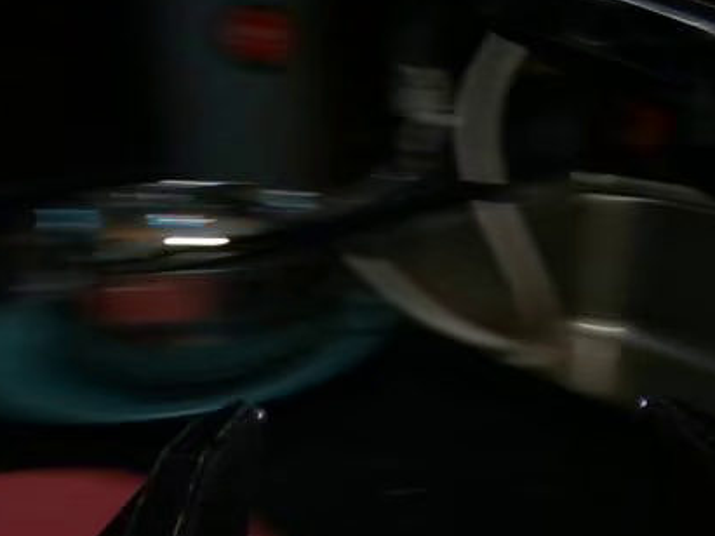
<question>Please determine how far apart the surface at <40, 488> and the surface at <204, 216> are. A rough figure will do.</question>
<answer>0.18 m</answer>
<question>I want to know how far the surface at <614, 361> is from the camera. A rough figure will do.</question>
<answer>0.79 m</answer>
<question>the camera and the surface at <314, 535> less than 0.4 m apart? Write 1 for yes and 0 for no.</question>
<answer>1</answer>
